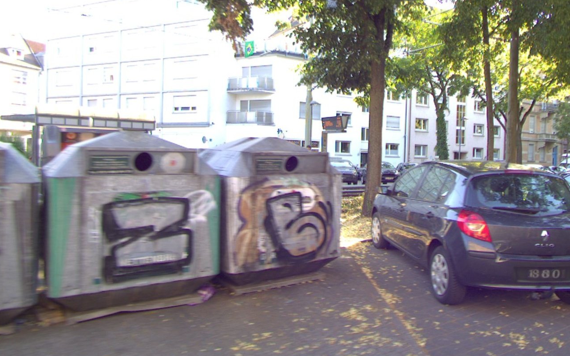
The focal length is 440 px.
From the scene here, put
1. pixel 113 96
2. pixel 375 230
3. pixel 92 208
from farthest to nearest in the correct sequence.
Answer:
pixel 113 96 → pixel 375 230 → pixel 92 208

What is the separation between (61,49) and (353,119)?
32357 mm

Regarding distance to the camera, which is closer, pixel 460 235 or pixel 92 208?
pixel 92 208

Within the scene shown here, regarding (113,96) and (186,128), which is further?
(113,96)

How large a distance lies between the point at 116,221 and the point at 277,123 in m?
35.4

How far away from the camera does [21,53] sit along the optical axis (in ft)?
199

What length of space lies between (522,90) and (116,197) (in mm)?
33147

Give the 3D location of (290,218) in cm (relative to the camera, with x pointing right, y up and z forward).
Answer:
(7, -43, 483)

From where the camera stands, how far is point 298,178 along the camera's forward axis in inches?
195

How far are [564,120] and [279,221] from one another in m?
44.7

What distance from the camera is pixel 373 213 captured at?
24.3 feet

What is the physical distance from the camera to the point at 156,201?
13.3 feet

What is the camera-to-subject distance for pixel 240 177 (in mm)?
4500

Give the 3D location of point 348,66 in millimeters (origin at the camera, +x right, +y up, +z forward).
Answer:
(1405, 2352, 9469)

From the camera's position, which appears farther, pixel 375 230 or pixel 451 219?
pixel 375 230

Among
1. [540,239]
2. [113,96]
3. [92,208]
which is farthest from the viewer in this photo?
[113,96]

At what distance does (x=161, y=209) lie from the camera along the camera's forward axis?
13.5 feet

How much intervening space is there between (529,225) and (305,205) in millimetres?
2292

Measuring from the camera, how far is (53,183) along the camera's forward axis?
11.9 feet

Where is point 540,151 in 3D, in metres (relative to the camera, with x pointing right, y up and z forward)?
(35.59, 3.51, 59.22)

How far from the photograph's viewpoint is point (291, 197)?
4796 millimetres

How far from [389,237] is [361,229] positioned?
5.52 feet

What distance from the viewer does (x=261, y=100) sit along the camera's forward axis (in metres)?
39.3
